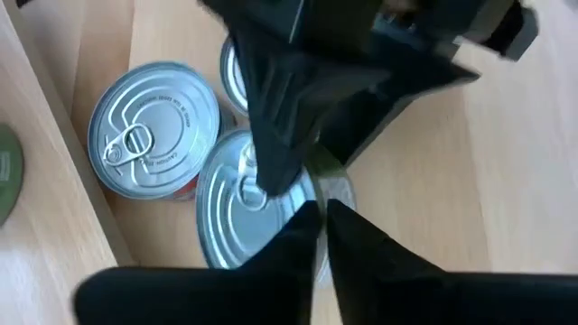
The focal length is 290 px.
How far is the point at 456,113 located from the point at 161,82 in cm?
18.0

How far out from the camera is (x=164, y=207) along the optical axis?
0.191m

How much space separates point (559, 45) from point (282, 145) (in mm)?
193

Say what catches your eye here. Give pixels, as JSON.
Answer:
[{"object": "silvery pull-ring lid", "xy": [254, 212]}]

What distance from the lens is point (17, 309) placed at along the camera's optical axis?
14.3 centimetres

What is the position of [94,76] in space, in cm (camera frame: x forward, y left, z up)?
(22.3, 15.2, 6.9)

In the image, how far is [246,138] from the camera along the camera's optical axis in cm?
12.5

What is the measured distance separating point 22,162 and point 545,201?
29.3 cm

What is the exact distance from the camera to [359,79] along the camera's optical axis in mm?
85

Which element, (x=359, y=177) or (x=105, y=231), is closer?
(x=105, y=231)

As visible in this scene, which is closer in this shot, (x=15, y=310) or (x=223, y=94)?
(x=15, y=310)

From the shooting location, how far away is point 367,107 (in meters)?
0.124

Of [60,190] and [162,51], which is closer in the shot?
[60,190]

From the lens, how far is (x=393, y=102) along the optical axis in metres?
0.116

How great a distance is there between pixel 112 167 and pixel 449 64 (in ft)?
0.572

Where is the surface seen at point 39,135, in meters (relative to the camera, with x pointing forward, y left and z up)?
(0.167, 0.146, 0.017)

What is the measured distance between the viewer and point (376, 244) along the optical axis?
0.073 meters

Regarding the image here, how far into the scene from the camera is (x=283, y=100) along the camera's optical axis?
0.089 m
